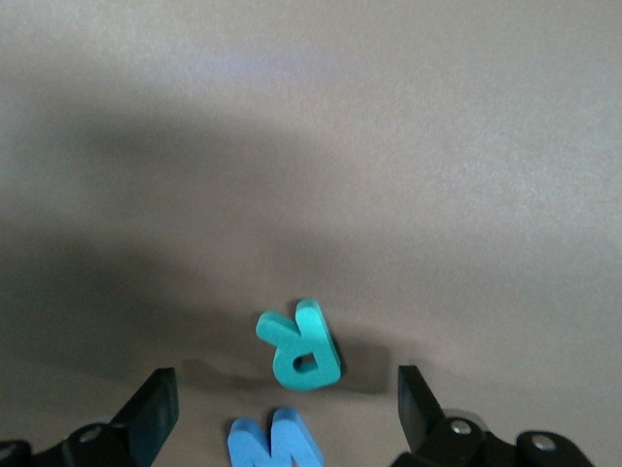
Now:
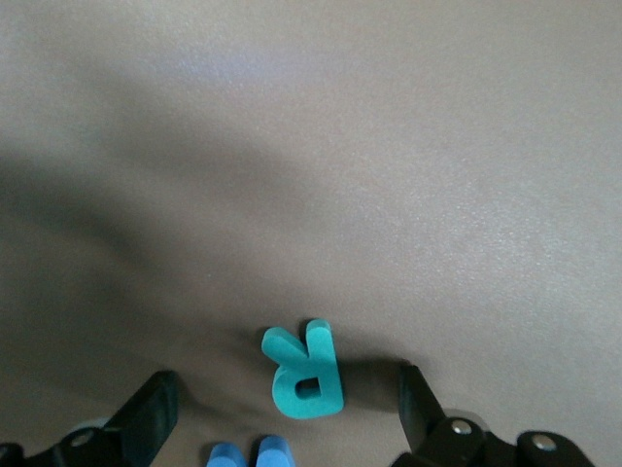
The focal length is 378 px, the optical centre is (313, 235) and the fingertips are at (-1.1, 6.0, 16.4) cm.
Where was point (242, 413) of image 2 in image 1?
[252, 390]
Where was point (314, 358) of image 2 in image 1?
[307, 336]
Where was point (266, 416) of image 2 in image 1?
[275, 390]
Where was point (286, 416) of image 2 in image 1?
[290, 390]
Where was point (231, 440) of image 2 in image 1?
[247, 414]
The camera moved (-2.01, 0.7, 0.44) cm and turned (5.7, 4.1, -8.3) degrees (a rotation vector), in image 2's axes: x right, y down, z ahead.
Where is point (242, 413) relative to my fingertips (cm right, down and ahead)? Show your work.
Match in image 1: (252, 390)
Lens distortion: small
Corrected for the turn = (252, 390) rotated by (-5.7, -4.1, 8.3) degrees = (194, 426)
Disparity in x = 194 - 242 = -48 px
Pixels from centre = 194 - 313 = -119 px
Depth = (focal length × move right - pixels from centre × move ahead) / disparity = (378 × (-2.01) - (-119) × 0.44) / (-48) = (-759.78 - (-52.36)) / (-48) = -707.42 / (-48) = 14.7 cm
Right of the camera = (x - centre x) × depth / focal length = (242 - 313) × 14.7 / 378 = -2.8 cm
Down from the camera = (y - centre y) × depth / focal length = (413 - 235) × 14.7 / 378 = 6.9 cm
Offset = (right, down, depth) - fingertips = (-2.8, 6.9, 14.7) - (-1.1, 6.0, 16.4) = (-1.7, 0.9, -1.7) cm
Would the fingertips close on that exact spot? yes
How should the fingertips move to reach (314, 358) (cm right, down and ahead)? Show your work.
Match in image 1: (307, 336)
Lens distortion: small
Corrected for the turn = (307, 336) rotated by (-5.7, -4.1, 8.3) degrees = (261, 374)
Disparity in x = 261 - 314 = -53 px
Pixels from centre = 261 - 313 = -52 px
Depth = (focal length × move right - pixels from centre × move ahead) / disparity = (378 × (-2.01) - (-52) × 0.44) / (-53) = (-759.78 - (-22.88)) / (-53) = -736.9 / (-53) = 13.9 cm
Right of the camera = (x - centre x) × depth / focal length = (314 - 313) × 13.9 / 378 = 0.0 cm
Down from the camera = (y - centre y) × depth / focal length = (358 - 235) × 13.9 / 378 = 4.5 cm
Offset = (right, down, depth) - fingertips = (0.0, 4.5, 13.9) - (-1.1, 6.0, 16.4) = (1.1, -1.5, -2.5) cm
Would the fingertips close on that exact spot? maybe
